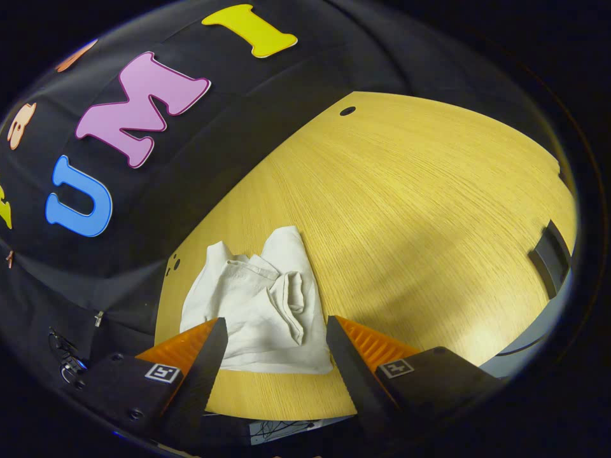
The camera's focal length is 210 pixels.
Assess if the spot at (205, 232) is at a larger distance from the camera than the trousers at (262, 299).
Yes.
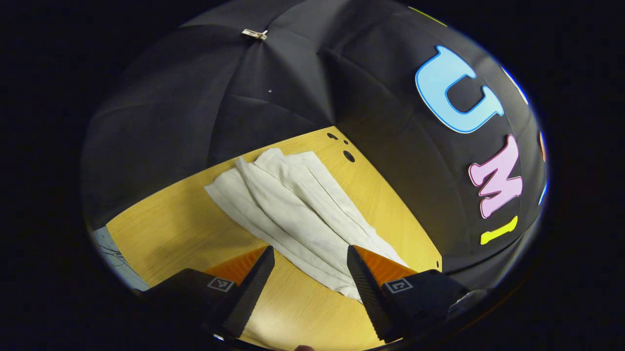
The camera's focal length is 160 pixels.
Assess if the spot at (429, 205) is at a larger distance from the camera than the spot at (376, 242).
Yes.
